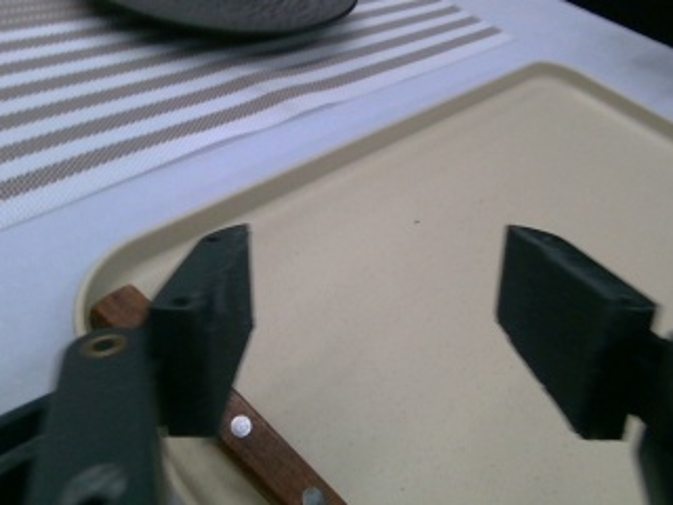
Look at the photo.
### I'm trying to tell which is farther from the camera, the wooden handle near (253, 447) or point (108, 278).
point (108, 278)

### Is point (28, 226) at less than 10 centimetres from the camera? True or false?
false

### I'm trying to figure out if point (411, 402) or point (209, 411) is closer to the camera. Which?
point (209, 411)

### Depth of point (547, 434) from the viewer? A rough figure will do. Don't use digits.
sixteen centimetres

